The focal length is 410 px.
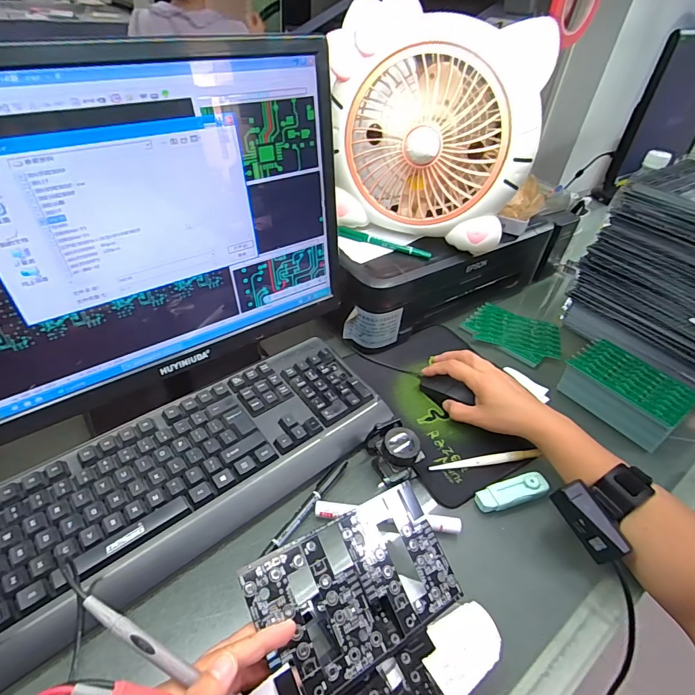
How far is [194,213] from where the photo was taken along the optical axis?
0.40 meters

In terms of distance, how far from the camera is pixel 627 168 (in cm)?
90.0

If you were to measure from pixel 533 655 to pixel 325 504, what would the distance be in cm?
21.5

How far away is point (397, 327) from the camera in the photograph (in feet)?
1.89

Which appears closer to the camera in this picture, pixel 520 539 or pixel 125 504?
pixel 125 504

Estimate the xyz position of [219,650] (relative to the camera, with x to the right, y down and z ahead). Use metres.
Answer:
(-0.083, 0.196, 0.256)

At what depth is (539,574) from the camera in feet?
1.26

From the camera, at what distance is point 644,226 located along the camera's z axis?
53.5 centimetres

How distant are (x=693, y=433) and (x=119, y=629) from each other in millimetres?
660

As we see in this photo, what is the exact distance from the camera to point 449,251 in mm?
582

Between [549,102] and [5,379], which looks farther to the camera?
[549,102]

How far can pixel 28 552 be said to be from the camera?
32.9 centimetres

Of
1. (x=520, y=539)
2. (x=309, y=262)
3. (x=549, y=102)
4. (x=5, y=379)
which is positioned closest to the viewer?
(x=520, y=539)

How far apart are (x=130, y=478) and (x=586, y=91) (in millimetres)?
1779

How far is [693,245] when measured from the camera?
494 mm

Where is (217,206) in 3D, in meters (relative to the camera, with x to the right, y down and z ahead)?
(-0.129, -0.139, 0.404)

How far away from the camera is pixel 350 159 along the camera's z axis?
21.28 inches

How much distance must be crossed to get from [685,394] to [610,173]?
2.288 feet

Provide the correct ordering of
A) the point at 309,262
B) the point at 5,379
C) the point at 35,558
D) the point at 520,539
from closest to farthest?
the point at 35,558 < the point at 520,539 < the point at 309,262 < the point at 5,379

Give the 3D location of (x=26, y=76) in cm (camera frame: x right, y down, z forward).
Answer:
(-22.3, -18.7, 28.5)

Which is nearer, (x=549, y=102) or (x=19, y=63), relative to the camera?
(x=19, y=63)

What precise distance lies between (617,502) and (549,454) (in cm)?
7.2

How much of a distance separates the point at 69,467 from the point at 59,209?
0.23 metres
